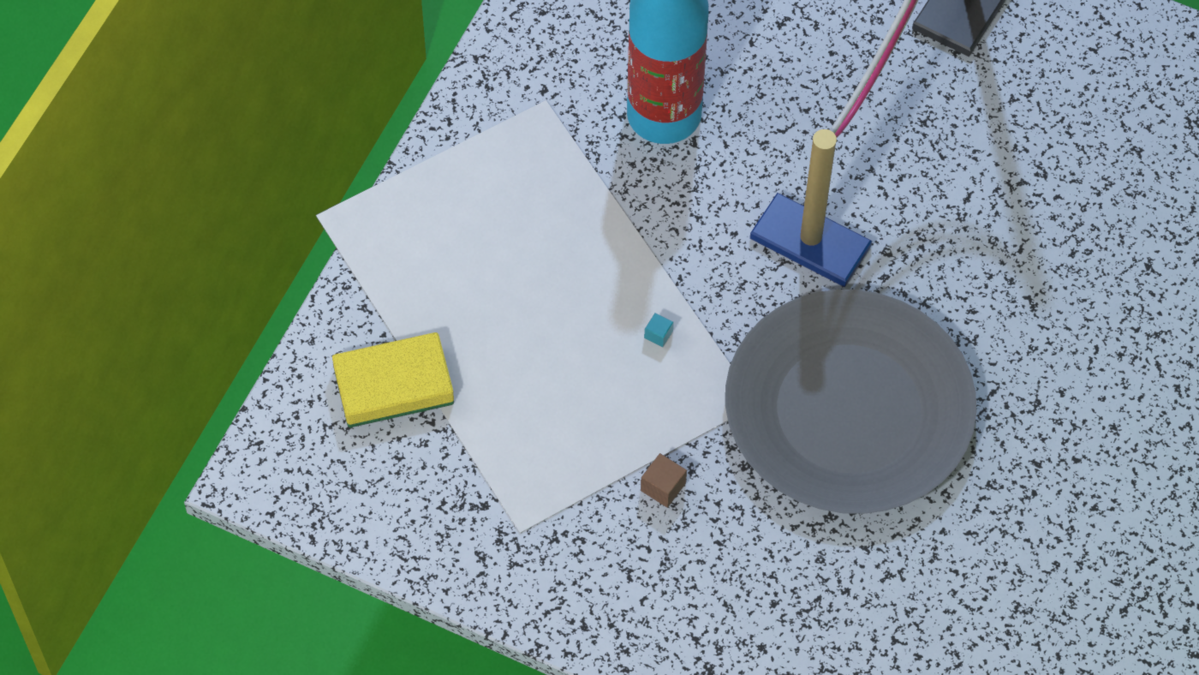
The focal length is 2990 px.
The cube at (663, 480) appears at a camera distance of 2.79 m.
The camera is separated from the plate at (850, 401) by 2.86 m.
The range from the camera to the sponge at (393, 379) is 2.84 m.
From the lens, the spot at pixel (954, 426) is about 2.83 m away.
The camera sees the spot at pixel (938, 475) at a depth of 2.80 m.
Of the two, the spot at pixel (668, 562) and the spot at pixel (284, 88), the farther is the spot at pixel (284, 88).
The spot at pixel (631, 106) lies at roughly 2.98 m from the camera.
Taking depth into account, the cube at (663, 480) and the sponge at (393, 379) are 0.28 m apart.
